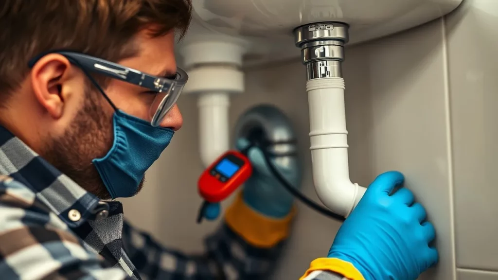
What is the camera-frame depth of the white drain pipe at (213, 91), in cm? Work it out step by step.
Opposite edges: (200, 36), (208, 165)
Actual size parallel to the image plane ≈ 24.2 cm
Size in pixels = √((208 - 200)² + (165 - 36)²) = 129 px
Focal length ≈ 460 px
Depth = focal length · actual size / size in pixels = 460 · 24.2 / 129 = 86.3 cm
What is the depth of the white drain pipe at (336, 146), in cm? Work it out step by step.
Opposite edges: (317, 78), (345, 217)
Actual size parallel to the image plane ≈ 21.8 cm
Size in pixels = √((345 - 317)² + (217 - 78)²) = 142 px
Depth = focal length · actual size / size in pixels = 460 · 21.8 / 142 = 70.6 cm
